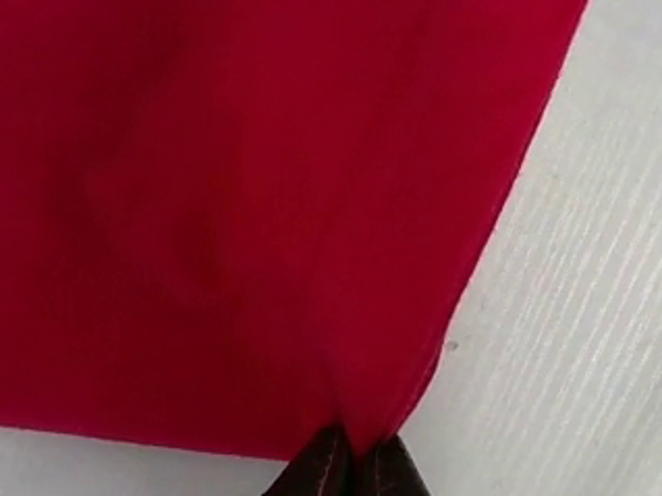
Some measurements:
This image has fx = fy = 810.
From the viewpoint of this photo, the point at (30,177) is 13 cm away.
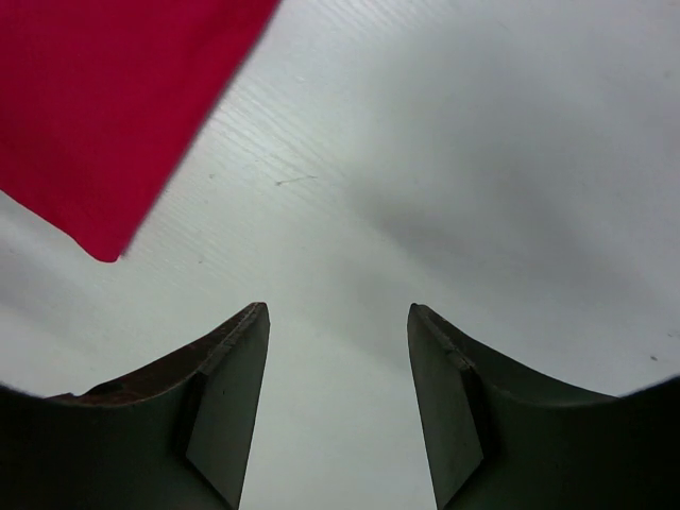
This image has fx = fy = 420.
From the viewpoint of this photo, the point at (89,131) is 21 cm away.
